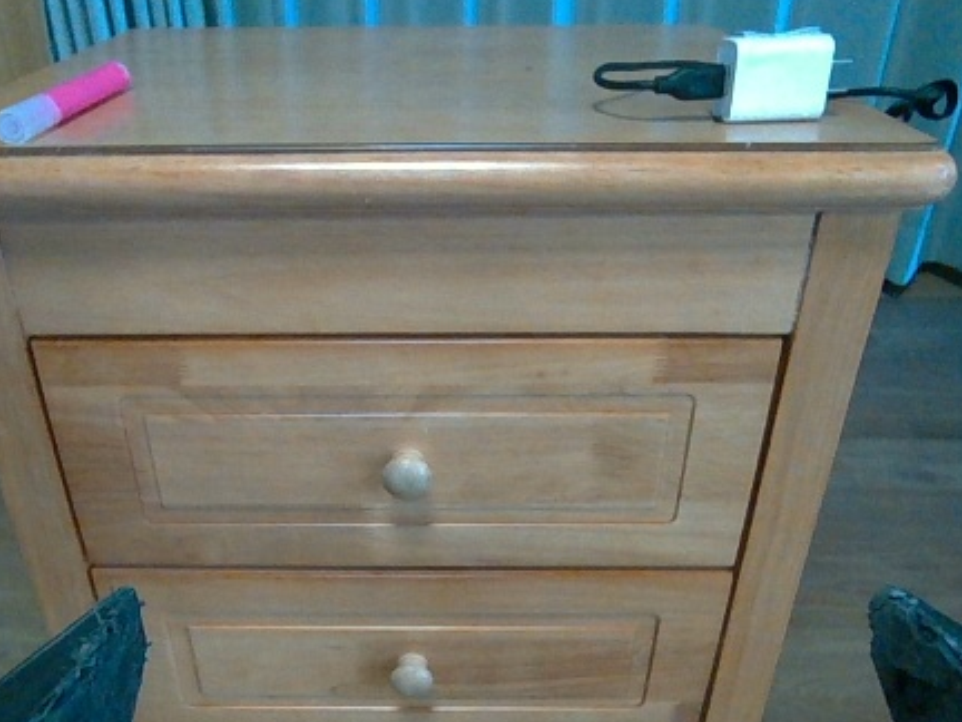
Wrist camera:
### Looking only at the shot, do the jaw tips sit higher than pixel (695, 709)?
yes

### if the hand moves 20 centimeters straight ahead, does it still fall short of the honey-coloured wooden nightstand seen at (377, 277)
yes

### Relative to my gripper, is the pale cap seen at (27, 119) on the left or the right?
left

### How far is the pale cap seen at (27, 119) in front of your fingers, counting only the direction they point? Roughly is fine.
33 centimeters

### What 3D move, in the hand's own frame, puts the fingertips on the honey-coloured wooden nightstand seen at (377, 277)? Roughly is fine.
3 centimeters left, 8 centimeters down, 31 centimeters forward

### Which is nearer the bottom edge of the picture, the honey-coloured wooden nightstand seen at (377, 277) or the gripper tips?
the gripper tips

